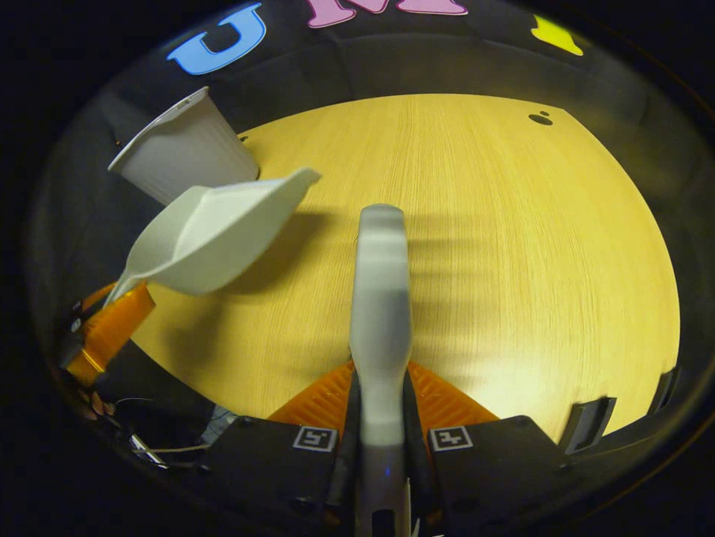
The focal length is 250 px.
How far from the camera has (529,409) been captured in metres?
0.136

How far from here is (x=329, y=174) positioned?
1.097 feet

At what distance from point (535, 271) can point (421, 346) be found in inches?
5.68

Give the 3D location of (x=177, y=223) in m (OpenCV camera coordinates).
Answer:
(-0.211, -0.061, 0.213)

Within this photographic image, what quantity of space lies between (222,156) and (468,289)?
0.395 metres

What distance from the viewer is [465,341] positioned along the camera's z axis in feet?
0.614

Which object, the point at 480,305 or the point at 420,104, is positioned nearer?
the point at 480,305

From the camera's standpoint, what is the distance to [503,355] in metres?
0.170

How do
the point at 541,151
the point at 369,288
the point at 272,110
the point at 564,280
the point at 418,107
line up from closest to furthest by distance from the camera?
the point at 369,288 < the point at 564,280 < the point at 541,151 < the point at 418,107 < the point at 272,110

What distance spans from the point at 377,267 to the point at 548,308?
0.182 m

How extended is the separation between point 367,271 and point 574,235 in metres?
0.261

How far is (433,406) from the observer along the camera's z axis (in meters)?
0.089

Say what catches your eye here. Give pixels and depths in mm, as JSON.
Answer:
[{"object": "desktop", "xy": [491, 224], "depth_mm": 228}, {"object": "broom", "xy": [380, 298], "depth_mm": 125}]

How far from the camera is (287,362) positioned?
224mm

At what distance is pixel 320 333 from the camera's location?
0.229 m

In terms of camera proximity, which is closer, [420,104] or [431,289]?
[431,289]

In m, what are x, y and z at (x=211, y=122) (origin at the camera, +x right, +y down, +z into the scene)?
(-0.224, -0.247, 0.237)

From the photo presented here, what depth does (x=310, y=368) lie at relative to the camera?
0.706 ft
